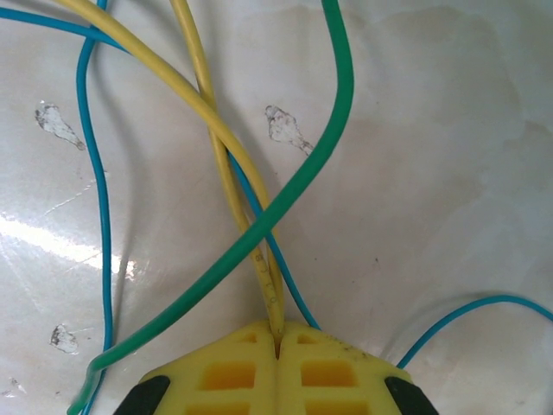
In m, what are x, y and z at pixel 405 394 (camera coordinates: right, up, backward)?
(0.022, -0.032, -0.058)

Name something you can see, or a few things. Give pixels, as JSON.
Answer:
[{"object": "blue cable", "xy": [104, 217]}, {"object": "yellow cable", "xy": [268, 277]}, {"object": "green cable", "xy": [343, 86]}]

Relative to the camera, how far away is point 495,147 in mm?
90

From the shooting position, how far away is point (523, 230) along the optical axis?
0.10 metres

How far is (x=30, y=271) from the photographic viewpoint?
0.08 m

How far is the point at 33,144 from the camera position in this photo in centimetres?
7.6

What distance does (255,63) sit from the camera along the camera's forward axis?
0.08m

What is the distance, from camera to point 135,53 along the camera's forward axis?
6.9cm

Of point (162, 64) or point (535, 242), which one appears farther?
point (535, 242)

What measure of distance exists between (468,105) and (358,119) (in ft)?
0.10

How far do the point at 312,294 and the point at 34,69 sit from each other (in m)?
0.08

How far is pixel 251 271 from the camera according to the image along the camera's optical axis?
89 millimetres

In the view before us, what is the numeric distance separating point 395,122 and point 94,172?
2.90 inches

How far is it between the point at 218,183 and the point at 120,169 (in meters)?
0.02

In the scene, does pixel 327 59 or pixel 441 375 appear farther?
pixel 441 375

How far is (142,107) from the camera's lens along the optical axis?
7.7 cm

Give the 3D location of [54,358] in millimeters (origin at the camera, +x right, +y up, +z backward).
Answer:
(-58, -38, -88)
